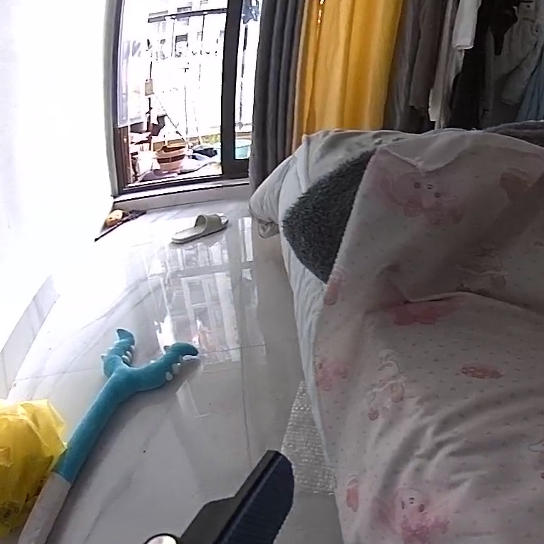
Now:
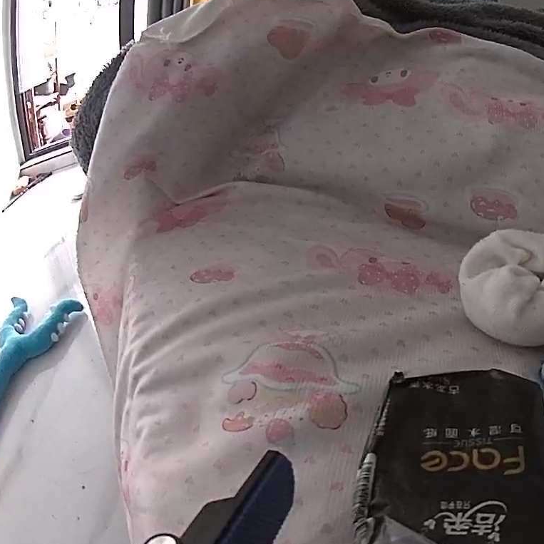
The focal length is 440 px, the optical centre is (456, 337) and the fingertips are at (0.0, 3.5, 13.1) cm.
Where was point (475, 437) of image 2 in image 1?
out of view
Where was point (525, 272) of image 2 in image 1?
out of view
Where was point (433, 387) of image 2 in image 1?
out of view
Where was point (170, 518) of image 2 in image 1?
[518, 535]
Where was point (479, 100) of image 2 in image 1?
out of view
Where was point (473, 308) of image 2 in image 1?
out of view
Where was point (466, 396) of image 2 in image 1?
out of view
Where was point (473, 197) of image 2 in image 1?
out of view
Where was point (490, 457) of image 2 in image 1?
out of view
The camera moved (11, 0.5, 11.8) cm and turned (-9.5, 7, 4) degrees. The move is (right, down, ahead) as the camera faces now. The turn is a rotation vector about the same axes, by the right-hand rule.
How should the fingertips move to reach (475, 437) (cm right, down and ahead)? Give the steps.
Same point in image 1: out of view, so can't triangulate
Depth ≈ 13.1 cm
Right of the camera = (x - centre x) · depth / focal length = (475 - 456) · 13.1 / 440 = 0.6 cm
Down from the camera = (y - centre y) · depth / focal length = (437 - 337) · 13.1 / 440 = 3.0 cm
Offset = (right, down, depth) - fingertips = (0.6, 3.0, 13.1) - (0.0, 3.5, 13.1) = (0.6, -0.5, 0.0) cm
If I closed now, would that point be between the fingertips? yes
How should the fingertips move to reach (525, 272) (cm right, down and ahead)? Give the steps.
Same point in image 1: out of view, so can't triangulate
Depth ≈ 18.6 cm
Right of the camera = (x - centre x) · depth / focal length = (525 - 456) · 18.6 / 440 = 2.9 cm
Down from the camera = (y - centre y) · depth / focal length = (272 - 337) · 18.6 / 440 = -2.7 cm
Offset = (right, down, depth) - fingertips = (2.9, -2.7, 18.6) - (0.0, 3.5, 13.1) = (2.9, -6.2, 5.5) cm
If I closed now, would that point be between the fingertips? no
